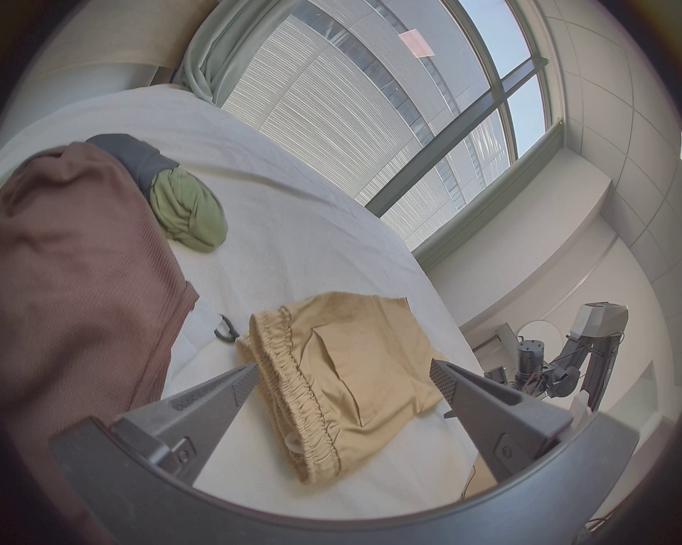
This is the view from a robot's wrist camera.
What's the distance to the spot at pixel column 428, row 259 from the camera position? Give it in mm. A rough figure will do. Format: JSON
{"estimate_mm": 1922}

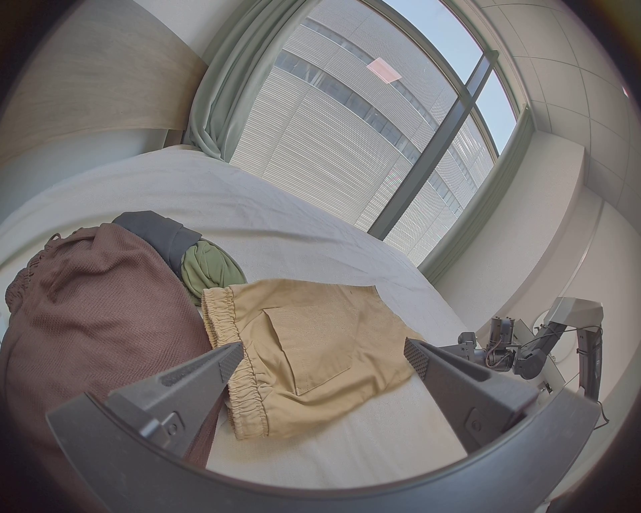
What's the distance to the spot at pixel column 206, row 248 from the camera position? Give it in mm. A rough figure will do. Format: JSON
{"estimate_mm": 244}

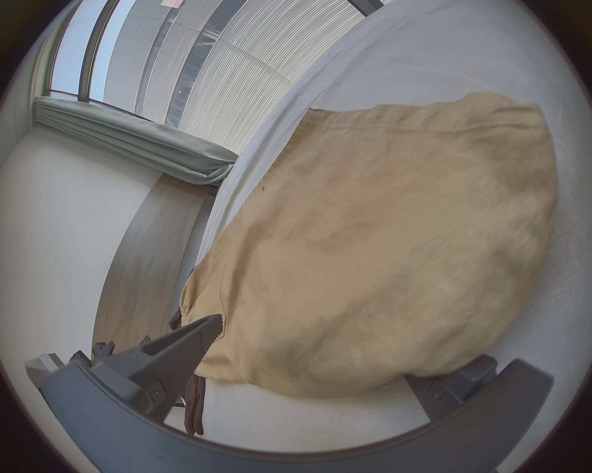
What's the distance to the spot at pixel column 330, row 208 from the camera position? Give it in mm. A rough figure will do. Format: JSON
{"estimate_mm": 114}

